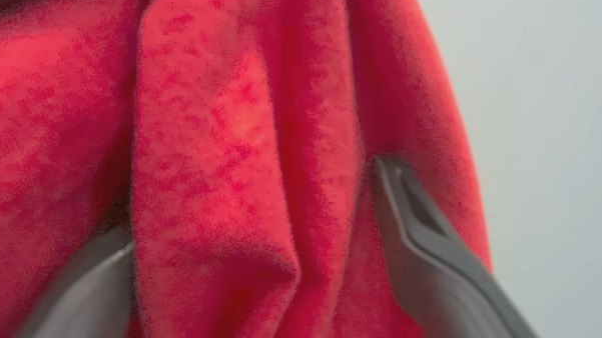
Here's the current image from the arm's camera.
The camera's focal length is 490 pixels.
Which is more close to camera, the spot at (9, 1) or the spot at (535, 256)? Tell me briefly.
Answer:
Should be the spot at (9, 1).
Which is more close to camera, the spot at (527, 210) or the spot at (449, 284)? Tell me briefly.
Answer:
Should be the spot at (449, 284).
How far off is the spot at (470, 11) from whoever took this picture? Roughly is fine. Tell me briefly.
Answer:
It's roughly 59 centimeters from the lens.
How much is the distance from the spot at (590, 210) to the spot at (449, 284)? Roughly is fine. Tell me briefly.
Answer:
I'd say 59 centimeters.
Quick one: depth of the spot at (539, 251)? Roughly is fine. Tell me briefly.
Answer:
Its depth is about 63 centimeters.
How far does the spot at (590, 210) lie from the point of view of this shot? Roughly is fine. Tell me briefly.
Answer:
About 58 centimeters.
